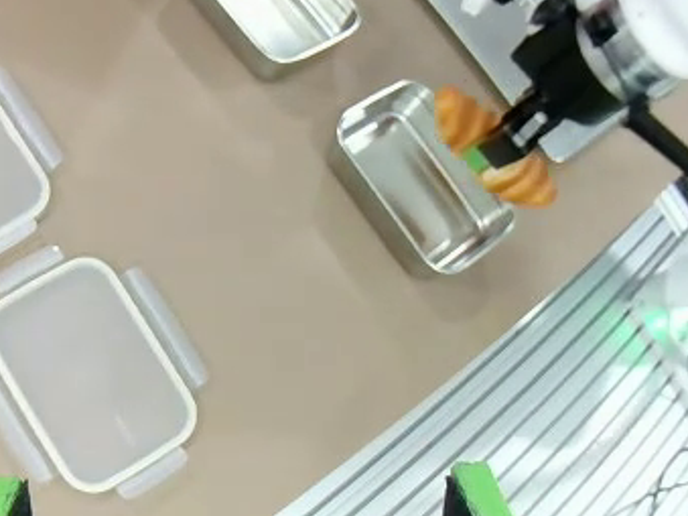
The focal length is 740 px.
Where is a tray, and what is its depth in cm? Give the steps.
Location: (423, 198)
Edge pixels: (362, 102), (473, 263)
Apparent size = sqrt((473 - 362)^2 + (263 - 102)^2) = 196 px
Real size: about 19.4 cm
Distance from the camera = focal length * real size / apparent size = 740 * 19.4 / 196 = 73.2 cm
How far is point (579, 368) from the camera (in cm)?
90.1
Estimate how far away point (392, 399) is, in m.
0.679
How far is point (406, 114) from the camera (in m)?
0.747
